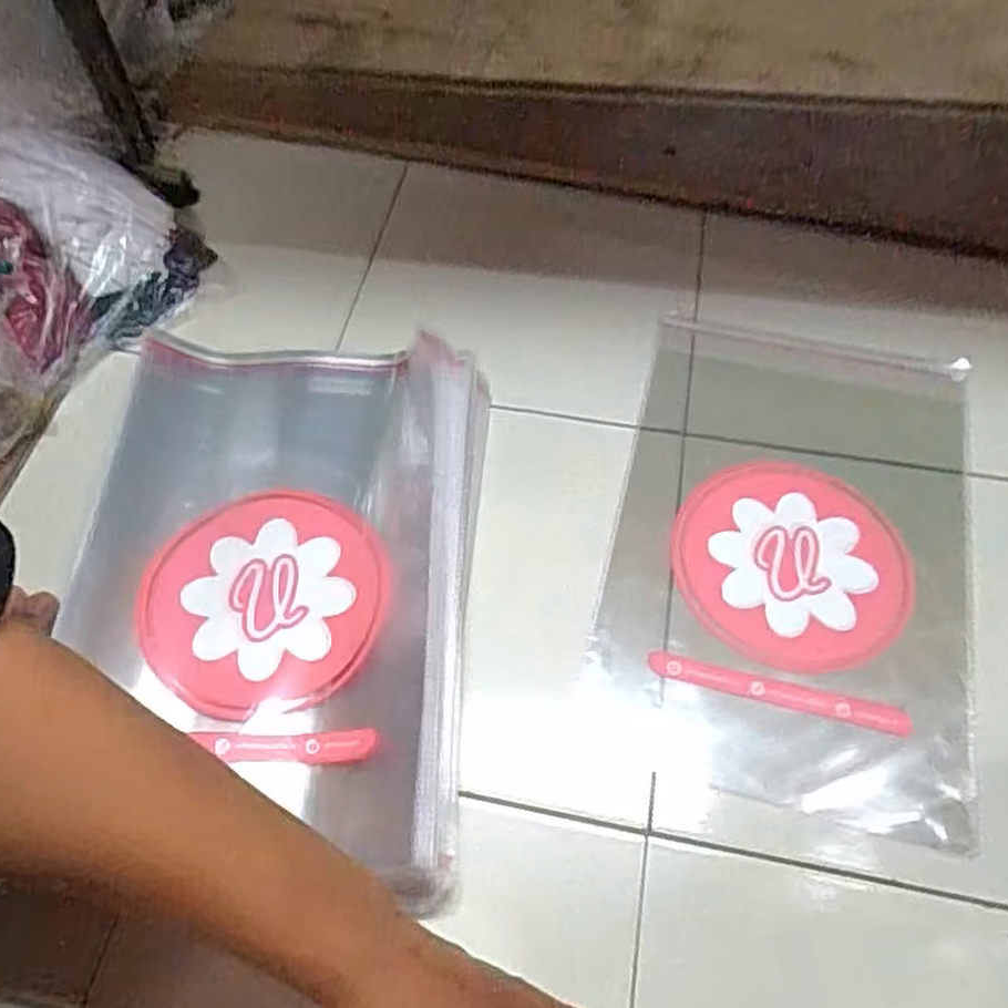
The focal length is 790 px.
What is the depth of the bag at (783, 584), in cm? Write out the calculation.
Edge pixels: (780, 335), (780, 807)
Physical span ≈ 34.5 cm
Apparent span = 807 − 335 = 472 px
Depth = focal length × physical span / apparent span = 790 × 34.5 / 472 = 57.7 cm
